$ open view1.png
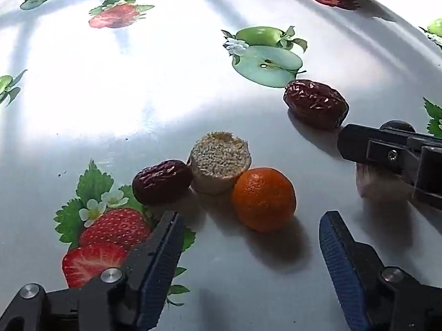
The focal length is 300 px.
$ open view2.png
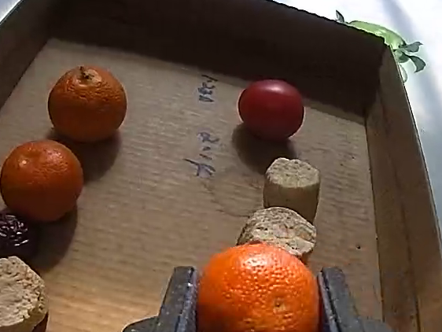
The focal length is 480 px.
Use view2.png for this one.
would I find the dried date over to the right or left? left
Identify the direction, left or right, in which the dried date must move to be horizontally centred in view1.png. left
